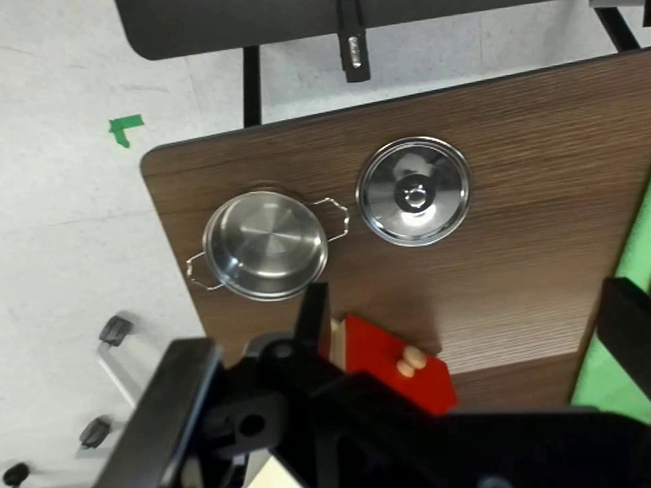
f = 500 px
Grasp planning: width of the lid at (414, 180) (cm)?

9.5

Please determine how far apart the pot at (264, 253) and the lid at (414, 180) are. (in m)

0.147

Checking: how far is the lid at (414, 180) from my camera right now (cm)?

41.6

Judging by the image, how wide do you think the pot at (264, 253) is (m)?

0.106

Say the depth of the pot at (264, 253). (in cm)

43.9

